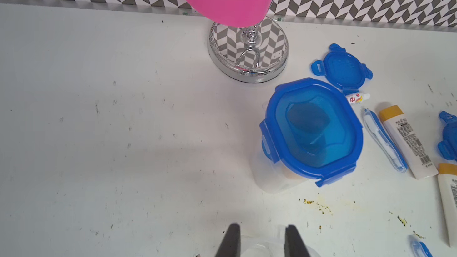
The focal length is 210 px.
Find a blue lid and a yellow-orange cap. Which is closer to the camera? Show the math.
Blue lid: pixel (310, 126), depth ≈ 18.3 cm
Yellow-orange cap: pixel (389, 112), depth ≈ 36.8 cm
Depths: 18.3 < 36.8
Answer: blue lid
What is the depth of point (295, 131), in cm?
17.7
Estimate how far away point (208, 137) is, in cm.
30.7
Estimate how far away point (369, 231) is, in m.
0.29
